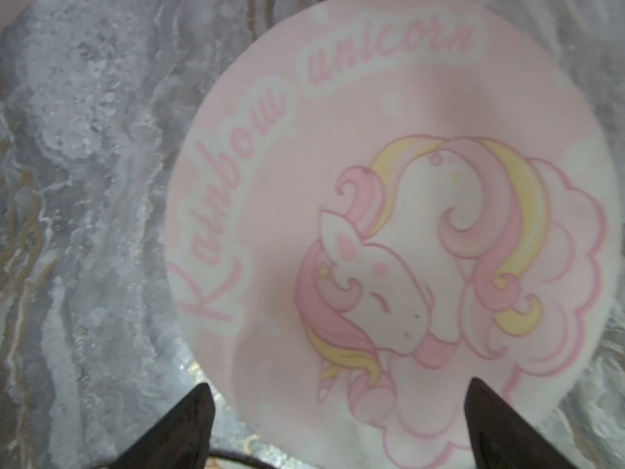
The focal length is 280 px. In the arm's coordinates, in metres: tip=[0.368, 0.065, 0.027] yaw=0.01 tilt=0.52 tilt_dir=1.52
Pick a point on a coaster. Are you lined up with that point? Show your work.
Coaster: pixel (392, 214)
Going straight down, the gripper lands at: (339, 374)
Offset right in the picture ≈ 0.021 m
Offset up in the picture ≈ 0.058 m
Picture right, in the arm's axes = (cos(yaw), sin(yaw)) = (cos(0.01), sin(0.01)) = (1.000, 0.010)
Picture up, in the arm's axes = (-sin(yaw), cos(yaw)) = (-0.010, 1.000)
Move = offset right × picture right + offset up × picture up = 0.021 × (1.000, 0.010) + 0.058 × (-0.010, 1.000) = (0.020, 0.058) m
Goal = tip + move = (0.368, 0.065) + (0.020, 0.058) = (0.388, 0.123) m
Length of the move = √(0.020² + 0.058²) = 0.061 m
Lined up (within 0.02 m)? 0.061 ≥ 0.02, so no
